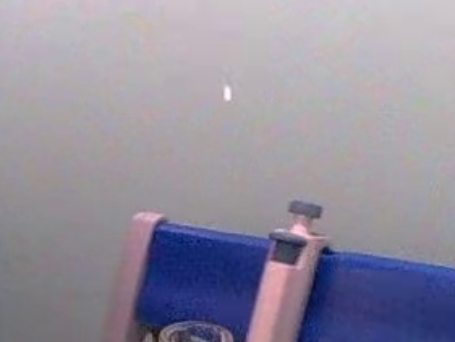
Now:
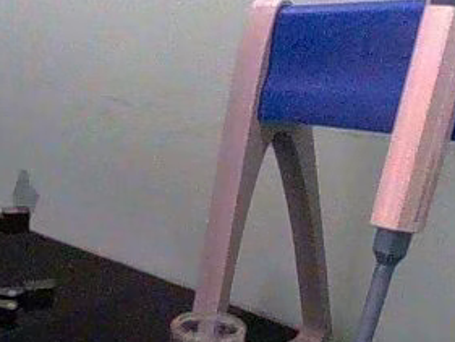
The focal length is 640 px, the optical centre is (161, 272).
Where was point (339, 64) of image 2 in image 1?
[203, 282]
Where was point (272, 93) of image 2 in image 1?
[148, 297]
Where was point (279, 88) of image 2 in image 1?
[154, 294]
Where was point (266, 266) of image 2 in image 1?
out of view
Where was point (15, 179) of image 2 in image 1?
out of view
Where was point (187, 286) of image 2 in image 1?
out of view
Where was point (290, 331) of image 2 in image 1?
out of view
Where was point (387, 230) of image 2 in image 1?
out of view
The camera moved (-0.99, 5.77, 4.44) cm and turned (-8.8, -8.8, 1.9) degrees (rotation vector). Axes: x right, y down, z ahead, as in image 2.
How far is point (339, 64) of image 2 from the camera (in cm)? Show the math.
Same point in image 1: (203, 282)
Lens distortion: small
Corrected for the turn = (203, 282) rotated by (8.8, 8.8, -1.9) degrees = (303, 179)
Parallax in y = 179 - 64 = 115 px
Pixels from centre = 179 - 272 = -93 px
Depth = (focal length × move down - pixels from centre × move ahead) / parallax = (640 × 5.77 - (-93) × 4.44) / 115 = (3692.8 - (-412.92)) / 115 = 4105.72 / 115 = 35.7 cm
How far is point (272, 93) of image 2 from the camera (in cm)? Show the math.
Same point in image 1: (148, 297)
Lens distortion: small
Corrected for the turn = (148, 297) rotated by (8.8, 8.8, -1.9) degrees = (246, 197)
Parallax in y = 197 - 93 = 104 px
Pixels from centre = 197 - 272 = -75 px
Depth = (focal length × move down - pixels from centre × move ahead) / parallax = (640 × 5.77 - (-75) × 4.44) / 104 = (3692.8 - (-333)) / 104 = 4025.8 / 104 = 38.7 cm
